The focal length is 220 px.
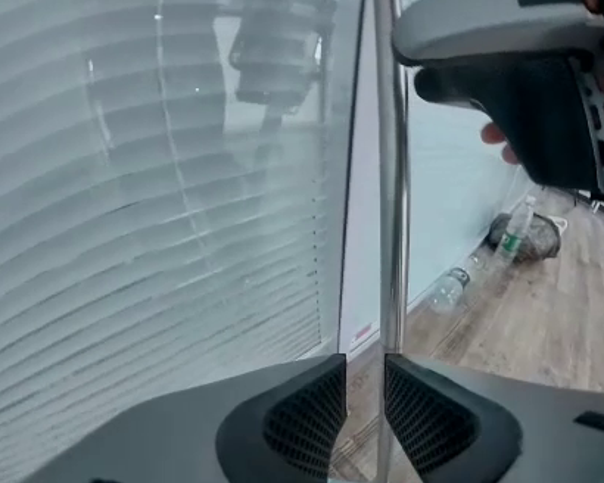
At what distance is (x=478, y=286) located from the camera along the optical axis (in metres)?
0.65

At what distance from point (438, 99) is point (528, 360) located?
0.77 meters

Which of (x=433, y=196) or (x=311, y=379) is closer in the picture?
(x=311, y=379)

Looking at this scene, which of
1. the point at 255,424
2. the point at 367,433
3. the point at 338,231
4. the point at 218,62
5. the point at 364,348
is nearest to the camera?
the point at 255,424

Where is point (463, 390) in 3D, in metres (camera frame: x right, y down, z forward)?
(0.052, 0.053, 0.054)

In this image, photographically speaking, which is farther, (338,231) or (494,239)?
(494,239)

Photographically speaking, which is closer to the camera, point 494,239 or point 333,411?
point 333,411

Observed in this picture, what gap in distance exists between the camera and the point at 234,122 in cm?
17.8

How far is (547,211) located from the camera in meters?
1.24

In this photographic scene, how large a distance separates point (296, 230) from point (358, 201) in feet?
0.28

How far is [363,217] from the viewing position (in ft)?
0.92

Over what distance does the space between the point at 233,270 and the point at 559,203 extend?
3.11 metres

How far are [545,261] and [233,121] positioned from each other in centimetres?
139.7

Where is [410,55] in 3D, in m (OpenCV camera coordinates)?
(0.043, -0.086, 0.075)

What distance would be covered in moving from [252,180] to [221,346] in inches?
9.21

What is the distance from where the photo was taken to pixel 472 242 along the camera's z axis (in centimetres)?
76.9

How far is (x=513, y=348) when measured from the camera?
0.42 metres

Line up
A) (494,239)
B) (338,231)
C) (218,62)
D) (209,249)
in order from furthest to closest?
(494,239) → (338,231) → (209,249) → (218,62)

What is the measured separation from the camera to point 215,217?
0.22 m

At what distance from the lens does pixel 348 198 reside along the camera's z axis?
9.91 inches

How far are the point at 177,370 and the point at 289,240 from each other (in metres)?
0.23

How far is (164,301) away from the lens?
227mm

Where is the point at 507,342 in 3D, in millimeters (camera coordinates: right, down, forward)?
(596, 316, 446)
